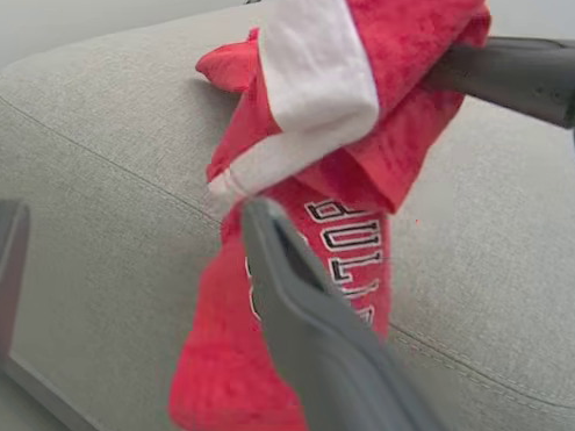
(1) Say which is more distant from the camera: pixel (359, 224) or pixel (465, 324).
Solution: Pixel (465, 324).
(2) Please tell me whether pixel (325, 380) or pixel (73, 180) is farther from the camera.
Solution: Pixel (73, 180).
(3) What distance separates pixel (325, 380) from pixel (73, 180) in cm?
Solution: 36.2 cm.
